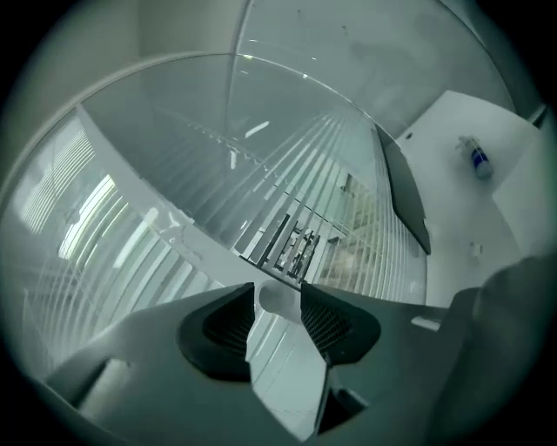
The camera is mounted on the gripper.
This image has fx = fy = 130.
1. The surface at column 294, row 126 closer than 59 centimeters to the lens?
yes
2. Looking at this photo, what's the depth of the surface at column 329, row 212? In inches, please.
10 inches
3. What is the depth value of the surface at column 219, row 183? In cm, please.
21 centimeters
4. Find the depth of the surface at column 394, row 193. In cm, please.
27 centimeters
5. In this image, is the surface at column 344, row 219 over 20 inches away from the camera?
no
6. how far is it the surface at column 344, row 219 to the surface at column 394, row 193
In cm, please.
18 centimeters
